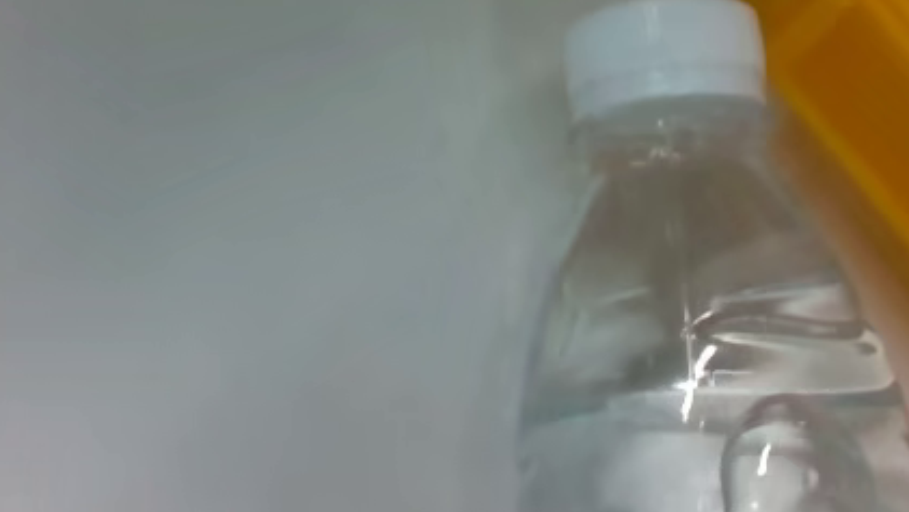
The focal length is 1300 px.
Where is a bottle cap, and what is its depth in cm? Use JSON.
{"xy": [640, 50], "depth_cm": 20.1}
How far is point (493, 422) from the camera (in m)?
0.223
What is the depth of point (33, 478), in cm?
20.7
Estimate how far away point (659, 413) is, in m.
0.193
